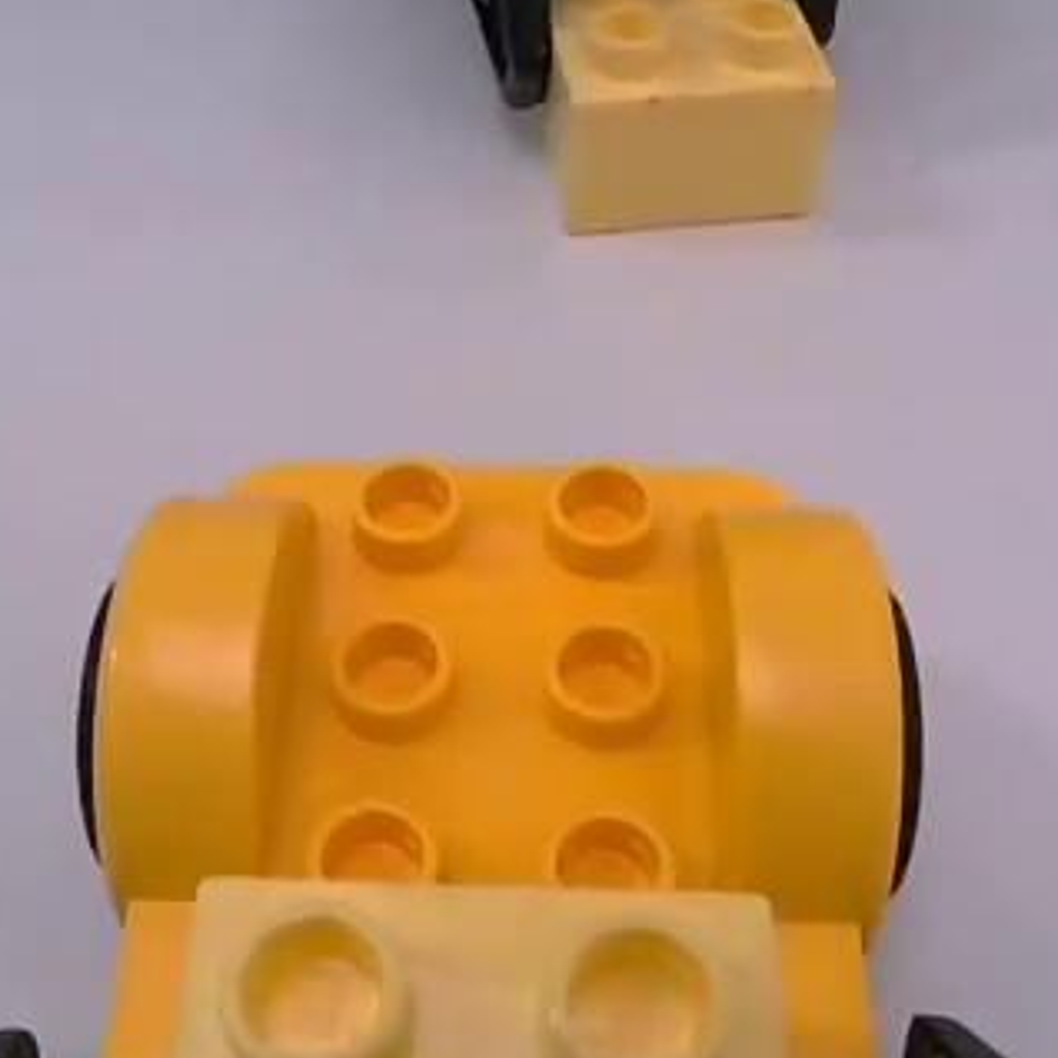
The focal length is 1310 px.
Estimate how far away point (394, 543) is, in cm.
10.4
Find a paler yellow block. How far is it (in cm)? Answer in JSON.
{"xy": [687, 61], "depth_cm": 15.6}
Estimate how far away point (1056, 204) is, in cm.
17.2
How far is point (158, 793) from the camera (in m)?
0.09
